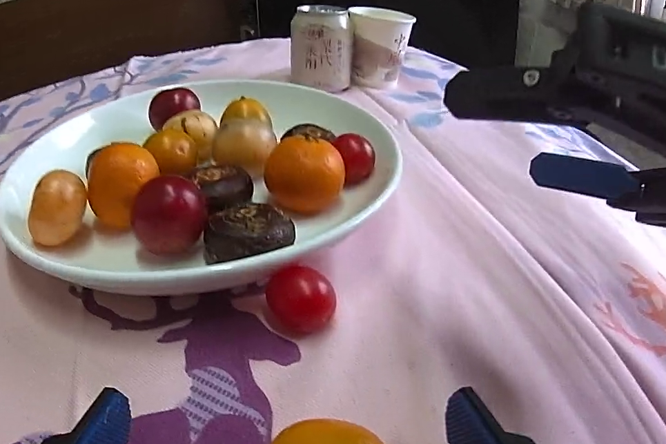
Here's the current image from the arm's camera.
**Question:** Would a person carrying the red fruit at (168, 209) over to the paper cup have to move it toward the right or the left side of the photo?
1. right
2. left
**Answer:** 1. right

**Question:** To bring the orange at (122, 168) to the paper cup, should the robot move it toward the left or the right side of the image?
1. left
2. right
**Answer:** 2. right

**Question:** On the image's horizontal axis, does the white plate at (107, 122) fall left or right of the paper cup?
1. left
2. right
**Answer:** 1. left

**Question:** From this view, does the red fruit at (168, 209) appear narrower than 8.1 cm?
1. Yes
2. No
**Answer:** 1. Yes

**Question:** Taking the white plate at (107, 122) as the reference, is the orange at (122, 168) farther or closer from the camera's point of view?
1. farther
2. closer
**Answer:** 2. closer

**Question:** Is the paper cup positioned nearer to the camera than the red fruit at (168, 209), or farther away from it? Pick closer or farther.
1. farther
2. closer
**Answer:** 1. farther

